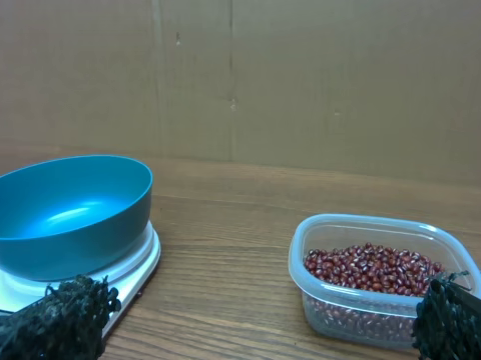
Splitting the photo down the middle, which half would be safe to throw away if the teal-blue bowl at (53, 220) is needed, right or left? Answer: right
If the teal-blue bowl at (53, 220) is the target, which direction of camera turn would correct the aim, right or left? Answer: left
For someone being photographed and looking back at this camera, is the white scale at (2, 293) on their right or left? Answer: right
